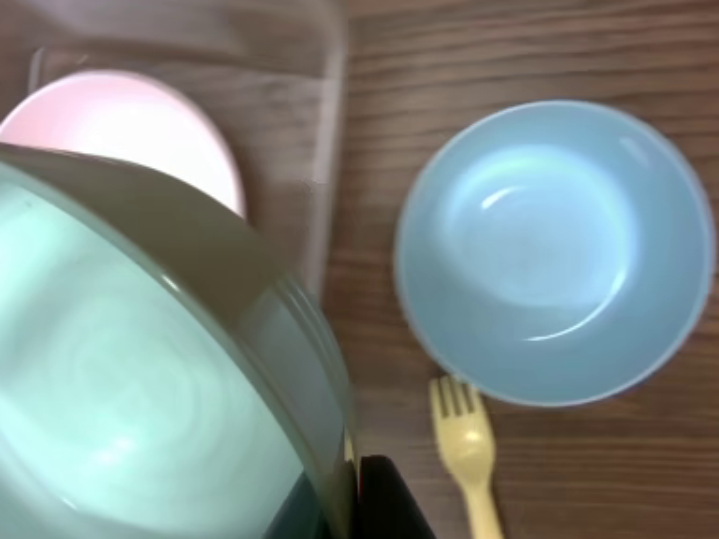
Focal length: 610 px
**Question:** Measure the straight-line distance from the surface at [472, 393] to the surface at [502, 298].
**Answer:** ~1.9 inches.

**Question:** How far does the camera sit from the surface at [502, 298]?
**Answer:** ~11.2 inches.

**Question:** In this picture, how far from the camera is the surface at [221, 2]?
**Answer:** ~11.2 inches.

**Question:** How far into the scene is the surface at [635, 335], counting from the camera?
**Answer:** ~10.4 inches.

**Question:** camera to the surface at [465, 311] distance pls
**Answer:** ~11.2 inches.

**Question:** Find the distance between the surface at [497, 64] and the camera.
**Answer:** ~10.8 inches.

